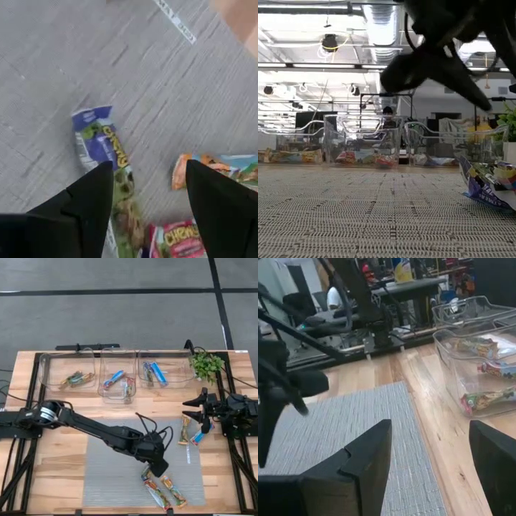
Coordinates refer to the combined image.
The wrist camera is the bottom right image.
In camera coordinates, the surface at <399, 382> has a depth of 541 mm.
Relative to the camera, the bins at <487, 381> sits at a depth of 365 mm.
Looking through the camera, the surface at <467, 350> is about 576 mm away.
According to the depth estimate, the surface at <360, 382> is 599 mm from the camera.
